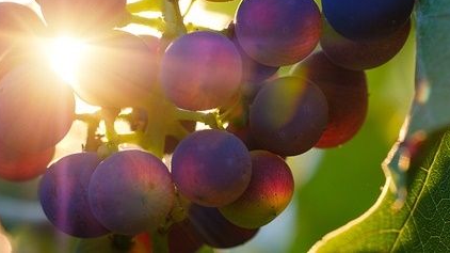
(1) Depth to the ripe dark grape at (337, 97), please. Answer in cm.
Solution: roughly 24.6 cm
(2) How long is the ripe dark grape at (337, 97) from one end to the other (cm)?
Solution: roughly 1.6 cm
